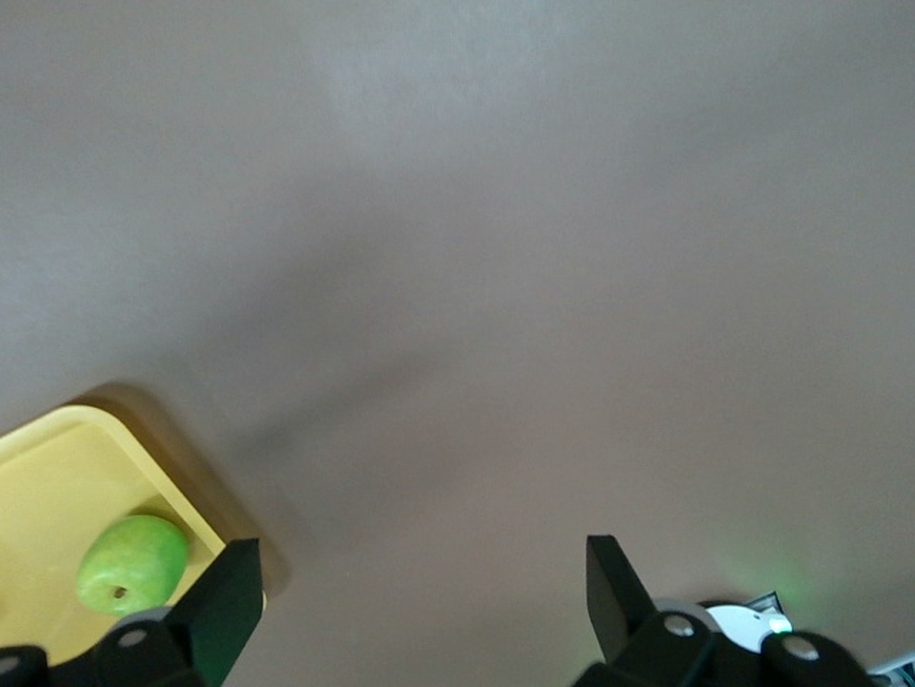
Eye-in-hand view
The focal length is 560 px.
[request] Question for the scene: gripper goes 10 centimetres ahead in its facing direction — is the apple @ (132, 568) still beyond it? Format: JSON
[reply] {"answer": true}
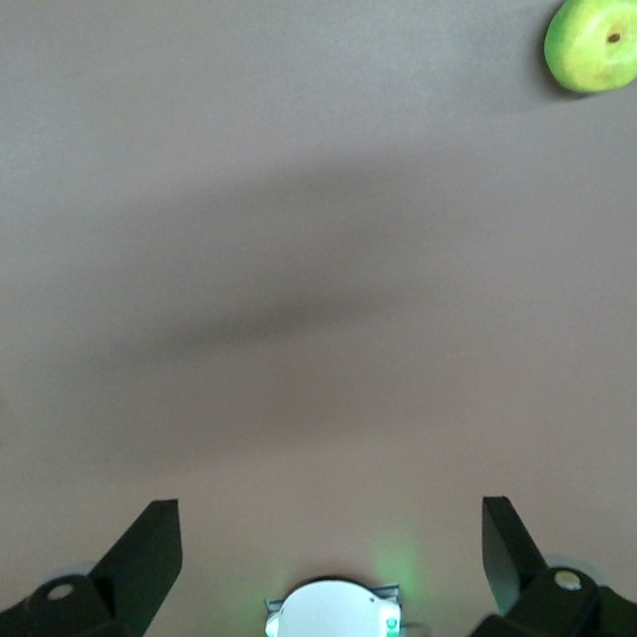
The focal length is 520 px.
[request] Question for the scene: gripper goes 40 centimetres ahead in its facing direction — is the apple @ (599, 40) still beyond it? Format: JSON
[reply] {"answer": false}
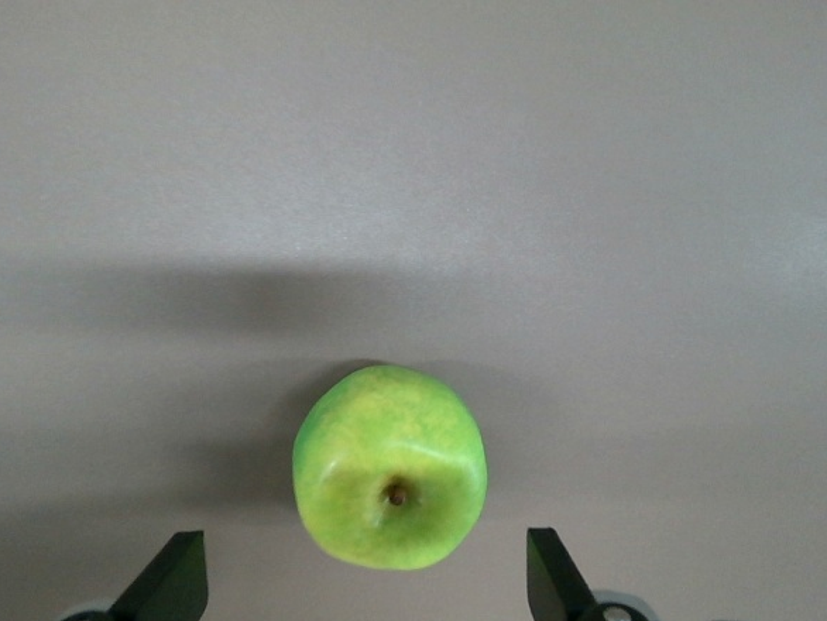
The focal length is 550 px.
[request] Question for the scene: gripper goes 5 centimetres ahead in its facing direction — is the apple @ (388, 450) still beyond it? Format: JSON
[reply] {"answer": false}
